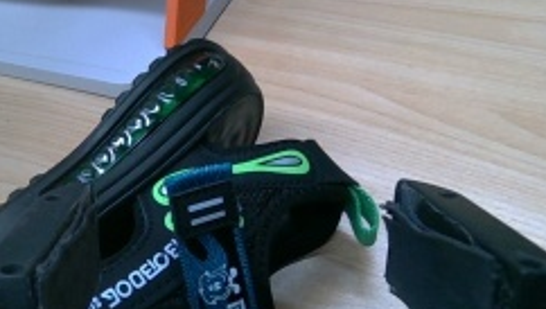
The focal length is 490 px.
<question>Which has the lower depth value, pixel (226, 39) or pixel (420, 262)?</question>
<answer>pixel (420, 262)</answer>
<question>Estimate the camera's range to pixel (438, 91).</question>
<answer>roughly 9.8in</answer>
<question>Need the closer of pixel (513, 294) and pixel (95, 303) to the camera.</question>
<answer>pixel (513, 294)</answer>
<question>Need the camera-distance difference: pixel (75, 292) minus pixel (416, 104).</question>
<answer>roughly -6.6in</answer>
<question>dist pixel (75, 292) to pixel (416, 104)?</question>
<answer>roughly 7.9in</answer>
